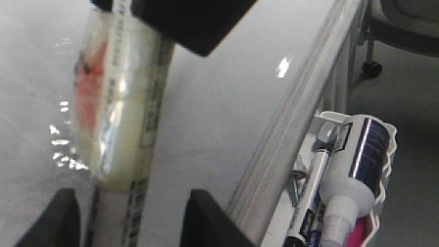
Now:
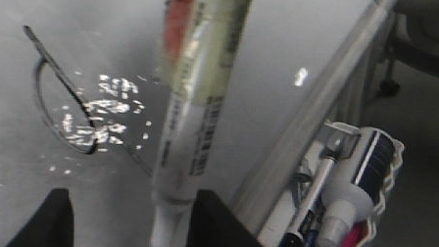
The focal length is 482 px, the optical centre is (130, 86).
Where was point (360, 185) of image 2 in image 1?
[357, 178]
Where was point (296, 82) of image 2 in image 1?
[279, 75]
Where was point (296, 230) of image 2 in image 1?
[297, 233]
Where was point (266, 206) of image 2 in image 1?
[261, 216]
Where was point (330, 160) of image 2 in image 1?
[324, 153]
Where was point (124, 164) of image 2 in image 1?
hidden
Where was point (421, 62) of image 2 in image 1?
[400, 41]
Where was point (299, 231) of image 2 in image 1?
[300, 233]
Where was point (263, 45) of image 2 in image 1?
[238, 39]
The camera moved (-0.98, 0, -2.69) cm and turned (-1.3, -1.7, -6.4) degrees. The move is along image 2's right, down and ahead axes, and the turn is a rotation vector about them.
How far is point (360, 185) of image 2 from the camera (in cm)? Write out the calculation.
Same point in image 1: (357, 178)
Lens distortion: small
Corrected for the turn = (357, 178) rotated by (1.3, 1.7, 6.4) degrees = (362, 194)
Disparity in y = 194 − 185 = 9 px, too small to triangulate
Depth ≈ 42.1 cm
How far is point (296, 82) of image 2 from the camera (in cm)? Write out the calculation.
Same point in image 1: (279, 75)
Lens distortion: small
Corrected for the turn = (279, 75) rotated by (1.3, 1.7, 6.4) degrees = (296, 82)
Disparity in x = 296 − 296 = 0 px, too small to triangulate
Depth ≈ 32.0 cm
